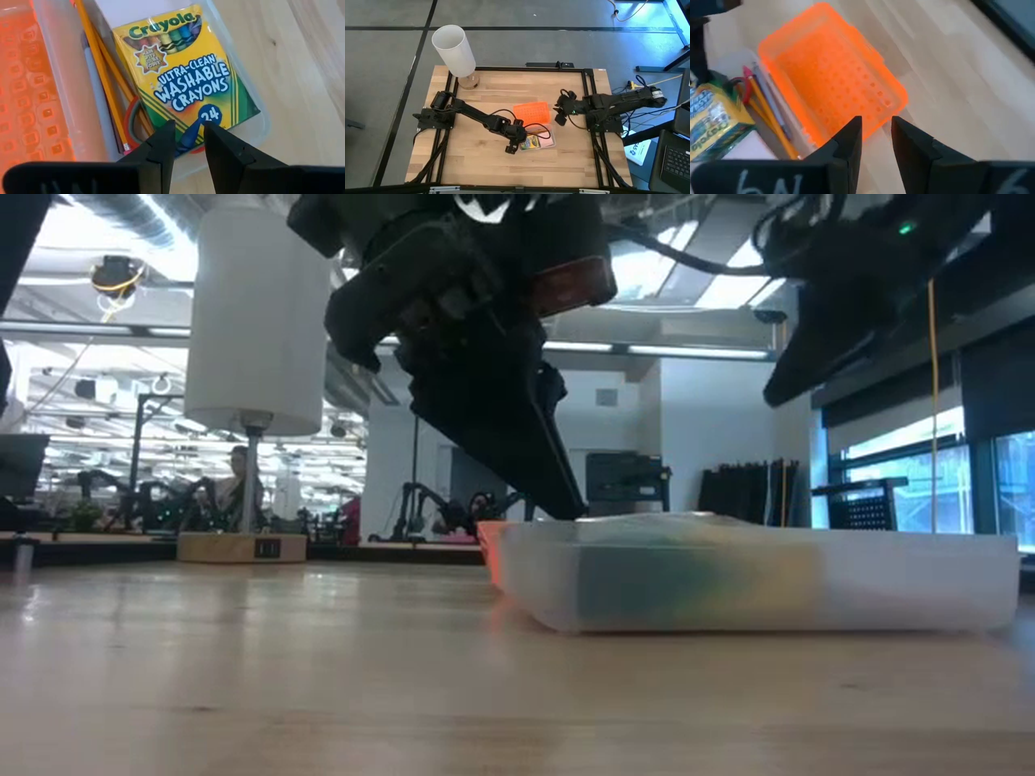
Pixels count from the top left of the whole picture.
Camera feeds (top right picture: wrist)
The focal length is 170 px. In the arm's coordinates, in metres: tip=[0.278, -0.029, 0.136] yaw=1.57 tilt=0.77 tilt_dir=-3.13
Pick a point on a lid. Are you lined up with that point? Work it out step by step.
Lid: at (835, 92)
Spot straight below the gripper: (870, 152)
Error right in the image ≈ -0.054 m
Error up in the image ≈ 0.090 m
Image right, in the arm's axes = (cos(yaw), sin(yaw)) = (cos(1.57), sin(1.57)) = (0.001, 1.000)
Image up, in the arm's axes = (-sin(yaw), cos(yaw)) = (-1.000, 0.001)
Move = error right × image right + error up × image up = -0.054 × (0.001, 1.000) + 0.090 × (-1.000, 0.001) = (-0.090, -0.054) m
Goal = tip + move = (0.278, -0.029) + (-0.090, -0.054) = (0.188, -0.083) m
Distance to move = √((-0.090)² + (-0.054)²) = 0.105 m
Lined up (within 0.02 m)? 0.105 ≥ 0.02, so no
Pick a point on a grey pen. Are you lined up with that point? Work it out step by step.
Grey pen: at (771, 105)
Spot straight below the gripper: (870, 152)
Error right in the image ≈ -0.149 m
Error up in the image ≈ 0.065 m
Image right, in the arm's axes = (cos(yaw), sin(yaw)) = (cos(1.57), sin(1.57)) = (0.001, 1.000)
Image up, in the arm's axes = (-sin(yaw), cos(yaw)) = (-1.000, 0.001)
Move = error right × image right + error up × image up = -0.149 × (0.001, 1.000) + 0.065 × (-1.000, 0.001) = (-0.065, -0.149) m
Goal = tip + move = (0.278, -0.029) + (-0.065, -0.149) = (0.213, -0.178) m
Distance to move = √((-0.065)² + (-0.149)²) = 0.163 m
Lined up (within 0.02 m)? 0.163 ≥ 0.02, so no
